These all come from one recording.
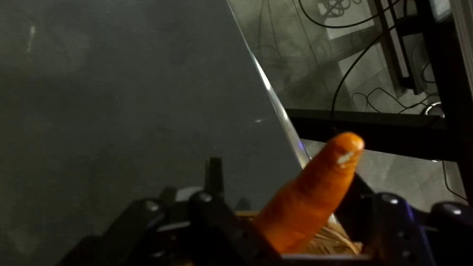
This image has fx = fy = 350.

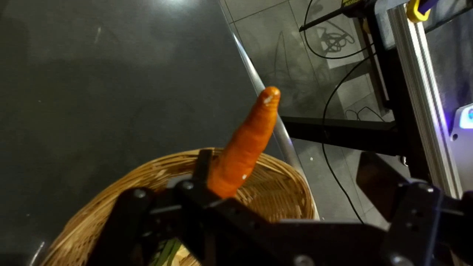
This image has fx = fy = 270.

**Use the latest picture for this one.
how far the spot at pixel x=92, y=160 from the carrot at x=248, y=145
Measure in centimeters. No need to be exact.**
about 14 cm

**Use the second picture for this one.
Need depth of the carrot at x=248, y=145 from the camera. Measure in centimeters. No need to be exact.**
about 18 cm

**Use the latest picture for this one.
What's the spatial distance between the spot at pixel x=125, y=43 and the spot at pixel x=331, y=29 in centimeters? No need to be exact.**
about 137 cm

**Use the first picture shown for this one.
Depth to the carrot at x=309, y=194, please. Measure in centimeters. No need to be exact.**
about 14 cm

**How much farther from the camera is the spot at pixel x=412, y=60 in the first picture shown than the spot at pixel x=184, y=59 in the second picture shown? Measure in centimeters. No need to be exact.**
132 cm

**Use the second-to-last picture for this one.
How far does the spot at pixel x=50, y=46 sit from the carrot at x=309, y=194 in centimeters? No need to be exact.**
about 15 cm

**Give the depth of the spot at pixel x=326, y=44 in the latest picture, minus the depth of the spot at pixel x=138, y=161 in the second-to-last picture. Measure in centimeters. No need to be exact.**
118 cm

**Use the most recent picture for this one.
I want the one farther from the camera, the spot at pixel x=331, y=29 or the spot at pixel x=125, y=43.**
the spot at pixel x=331, y=29

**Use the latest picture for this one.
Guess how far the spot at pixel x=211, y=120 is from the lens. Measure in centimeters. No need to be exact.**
about 26 cm

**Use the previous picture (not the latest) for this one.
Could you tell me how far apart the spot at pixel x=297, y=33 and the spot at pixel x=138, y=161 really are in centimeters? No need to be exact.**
about 122 cm

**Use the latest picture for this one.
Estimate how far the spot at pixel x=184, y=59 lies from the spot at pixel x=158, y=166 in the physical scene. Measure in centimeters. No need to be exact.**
about 11 cm

